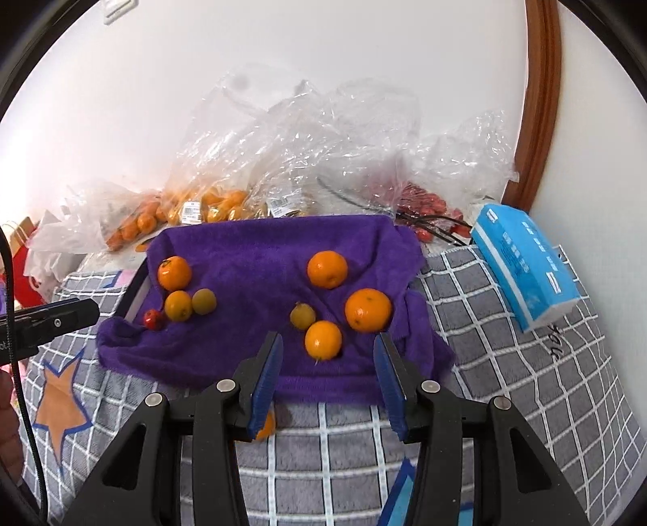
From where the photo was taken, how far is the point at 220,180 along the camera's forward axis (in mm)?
349

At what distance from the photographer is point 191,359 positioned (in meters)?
0.208

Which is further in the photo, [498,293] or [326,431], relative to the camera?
[498,293]

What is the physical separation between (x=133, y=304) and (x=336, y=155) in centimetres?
31.2

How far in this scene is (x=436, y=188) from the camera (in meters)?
0.350

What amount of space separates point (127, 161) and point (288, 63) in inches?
15.04

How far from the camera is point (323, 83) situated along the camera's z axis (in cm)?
31.2

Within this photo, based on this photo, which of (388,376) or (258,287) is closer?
(388,376)

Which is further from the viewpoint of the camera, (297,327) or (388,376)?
(297,327)

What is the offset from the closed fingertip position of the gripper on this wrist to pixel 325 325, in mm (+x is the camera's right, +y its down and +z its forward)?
(-3, 5, 75)

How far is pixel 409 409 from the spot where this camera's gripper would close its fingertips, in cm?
6.6

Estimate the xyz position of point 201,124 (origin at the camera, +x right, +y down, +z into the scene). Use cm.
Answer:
(-18.6, -22.3, 28.4)

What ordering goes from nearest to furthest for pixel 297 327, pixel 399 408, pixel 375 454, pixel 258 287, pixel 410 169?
pixel 399 408, pixel 375 454, pixel 297 327, pixel 258 287, pixel 410 169

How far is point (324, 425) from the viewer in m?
0.173

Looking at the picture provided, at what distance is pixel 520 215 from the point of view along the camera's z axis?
0.799 feet

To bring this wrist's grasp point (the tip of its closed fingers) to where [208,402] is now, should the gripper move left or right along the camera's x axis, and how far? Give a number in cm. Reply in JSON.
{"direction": "left", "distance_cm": 3.9}

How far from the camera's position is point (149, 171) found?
0.384 meters

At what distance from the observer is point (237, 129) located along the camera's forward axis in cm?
31.2

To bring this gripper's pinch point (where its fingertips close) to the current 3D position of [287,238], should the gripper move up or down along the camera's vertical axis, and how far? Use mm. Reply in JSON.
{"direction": "up", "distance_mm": 84}

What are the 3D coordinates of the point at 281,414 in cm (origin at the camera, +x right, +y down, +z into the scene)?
(-3.9, 11.4, 18.1)

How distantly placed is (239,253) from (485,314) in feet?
0.988

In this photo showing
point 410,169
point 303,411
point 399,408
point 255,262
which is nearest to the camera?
point 399,408

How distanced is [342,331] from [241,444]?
0.444 feet

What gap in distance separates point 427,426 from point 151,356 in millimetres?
255

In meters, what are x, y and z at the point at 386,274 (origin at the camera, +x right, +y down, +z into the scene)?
(0.061, -0.001, 0.256)

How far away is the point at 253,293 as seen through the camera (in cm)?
25.6

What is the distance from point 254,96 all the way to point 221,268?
0.945ft
